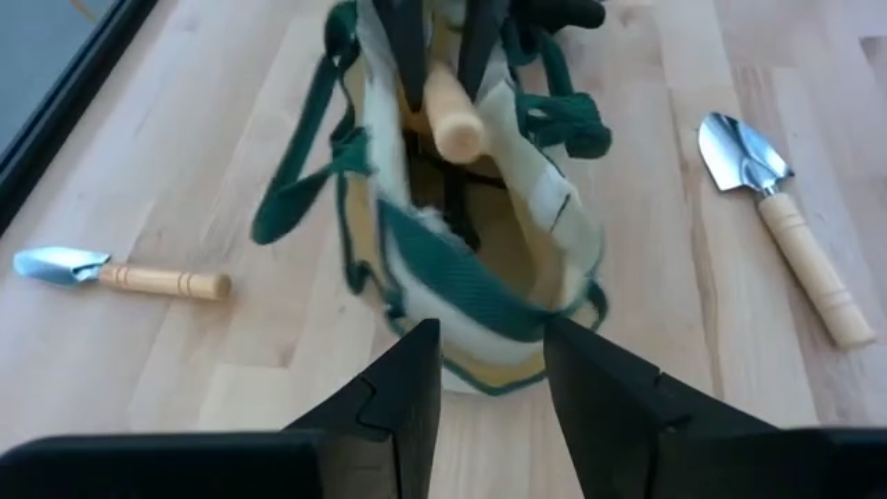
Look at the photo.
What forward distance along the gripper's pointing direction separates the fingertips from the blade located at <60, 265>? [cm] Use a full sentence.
The forward offset of the blade located at <60, 265> from the gripper's fingertips along the gripper's axis is 18.6 cm.
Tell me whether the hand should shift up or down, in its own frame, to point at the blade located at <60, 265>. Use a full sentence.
For pointing at the blade located at <60, 265>, the required vertical shift in the end effector's frame is down.
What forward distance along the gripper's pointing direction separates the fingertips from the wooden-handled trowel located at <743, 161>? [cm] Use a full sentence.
The forward offset of the wooden-handled trowel located at <743, 161> from the gripper's fingertips along the gripper's axis is 20.2 cm.
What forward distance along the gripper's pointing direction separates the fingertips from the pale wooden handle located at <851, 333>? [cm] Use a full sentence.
The forward offset of the pale wooden handle located at <851, 333> from the gripper's fingertips along the gripper's axis is 10.5 cm.
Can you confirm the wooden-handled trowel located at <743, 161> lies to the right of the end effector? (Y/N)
Y
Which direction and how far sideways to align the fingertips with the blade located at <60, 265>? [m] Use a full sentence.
The side-to-side move that centers the gripper on the blade located at <60, 265> is 0.277 m left.
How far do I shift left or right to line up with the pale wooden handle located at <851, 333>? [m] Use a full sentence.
Lining my fingers up with the pale wooden handle located at <851, 333> takes a sideways move of 0.198 m right.
